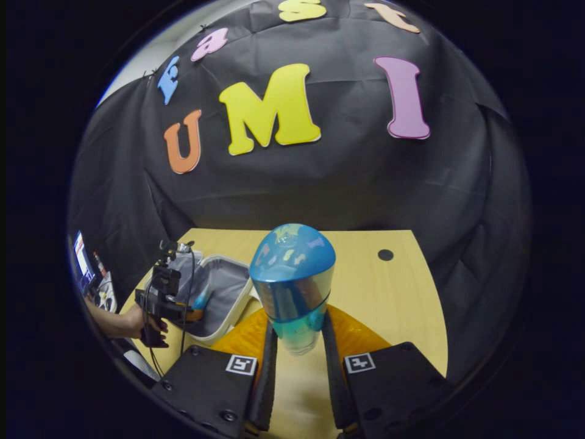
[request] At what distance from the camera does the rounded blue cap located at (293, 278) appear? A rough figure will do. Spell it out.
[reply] Seventy-four millimetres.
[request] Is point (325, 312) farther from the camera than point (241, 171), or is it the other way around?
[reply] Point (241, 171).
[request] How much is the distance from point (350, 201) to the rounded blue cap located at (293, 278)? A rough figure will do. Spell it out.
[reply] Six hundred eighty-eight millimetres.
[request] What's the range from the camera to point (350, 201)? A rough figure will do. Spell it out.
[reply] Seven hundred nineteen millimetres.
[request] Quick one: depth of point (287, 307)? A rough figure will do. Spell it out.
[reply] Eighty-three millimetres.
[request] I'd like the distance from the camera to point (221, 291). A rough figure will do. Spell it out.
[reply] Five hundred sixty-five millimetres.
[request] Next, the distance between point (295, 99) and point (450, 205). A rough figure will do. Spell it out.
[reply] Seven hundred twenty-four millimetres.
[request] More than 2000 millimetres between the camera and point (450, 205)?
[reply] No.
